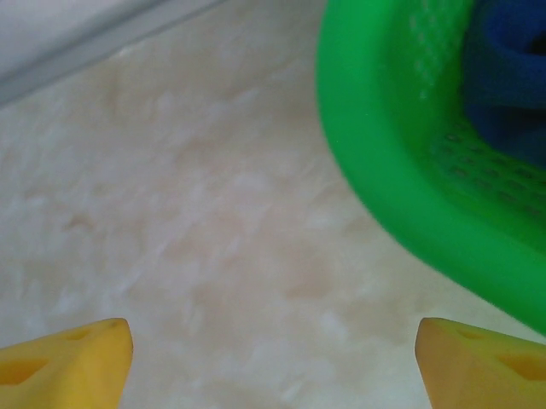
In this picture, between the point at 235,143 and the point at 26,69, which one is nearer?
the point at 235,143

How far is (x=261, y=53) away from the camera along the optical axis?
206 mm

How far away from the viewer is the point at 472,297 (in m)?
0.161

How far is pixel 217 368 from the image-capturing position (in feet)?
0.632

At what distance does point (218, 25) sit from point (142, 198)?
0.123m

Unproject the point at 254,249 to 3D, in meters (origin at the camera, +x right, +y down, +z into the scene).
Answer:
(-0.011, 0.024, 0.194)

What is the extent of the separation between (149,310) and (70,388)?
150 mm

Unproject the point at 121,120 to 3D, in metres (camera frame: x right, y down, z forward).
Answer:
(-0.105, -0.061, 0.231)

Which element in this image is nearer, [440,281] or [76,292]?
[440,281]

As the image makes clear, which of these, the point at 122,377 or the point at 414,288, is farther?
the point at 414,288

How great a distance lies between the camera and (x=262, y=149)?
0.199 m

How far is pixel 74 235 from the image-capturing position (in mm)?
232

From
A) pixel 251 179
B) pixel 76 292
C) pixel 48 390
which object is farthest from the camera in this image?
pixel 76 292

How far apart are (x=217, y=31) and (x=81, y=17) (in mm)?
118

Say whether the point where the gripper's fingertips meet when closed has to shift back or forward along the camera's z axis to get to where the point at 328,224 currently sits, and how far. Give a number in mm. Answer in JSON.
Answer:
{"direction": "forward", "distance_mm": 91}

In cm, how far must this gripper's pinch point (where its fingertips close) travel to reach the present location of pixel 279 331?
9.7

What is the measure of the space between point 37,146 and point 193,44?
142 millimetres

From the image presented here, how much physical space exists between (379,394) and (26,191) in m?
0.274

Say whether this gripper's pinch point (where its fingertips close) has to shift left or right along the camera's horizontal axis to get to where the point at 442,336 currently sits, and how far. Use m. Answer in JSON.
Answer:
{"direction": "right", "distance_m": 0.041}

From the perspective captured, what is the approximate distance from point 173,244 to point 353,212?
0.111 m

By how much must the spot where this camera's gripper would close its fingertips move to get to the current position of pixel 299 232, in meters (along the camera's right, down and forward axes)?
(0.014, -0.022, 0.094)

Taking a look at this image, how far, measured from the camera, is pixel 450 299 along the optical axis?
163 millimetres

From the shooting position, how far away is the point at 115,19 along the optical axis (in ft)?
0.815

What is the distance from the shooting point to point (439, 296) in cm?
16.5

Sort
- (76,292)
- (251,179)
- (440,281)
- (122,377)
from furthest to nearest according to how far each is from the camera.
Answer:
1. (76,292)
2. (251,179)
3. (440,281)
4. (122,377)

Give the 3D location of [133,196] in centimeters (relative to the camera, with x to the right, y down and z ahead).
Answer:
(-9.2, -0.8, 22.2)

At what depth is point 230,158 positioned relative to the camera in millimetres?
205
